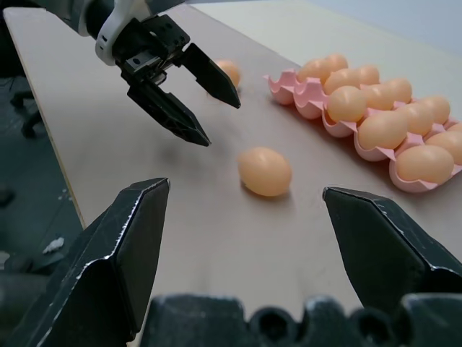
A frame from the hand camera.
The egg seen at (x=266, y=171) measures 0.046 metres across.
